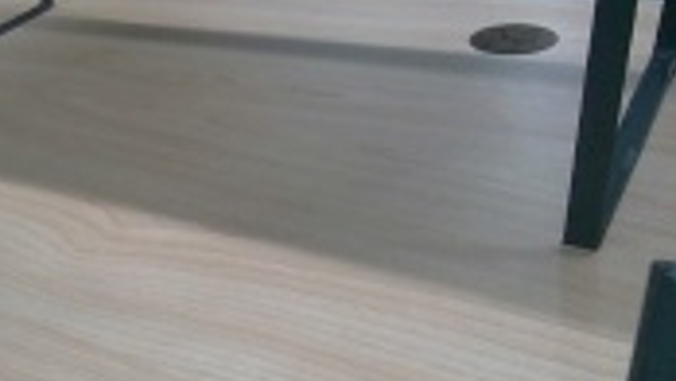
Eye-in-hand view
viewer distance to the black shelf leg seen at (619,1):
36.8 cm.
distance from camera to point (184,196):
48.6 cm.
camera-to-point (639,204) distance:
45.7 cm.
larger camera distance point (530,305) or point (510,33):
Point (510,33).
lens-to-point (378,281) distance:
40.7 cm.
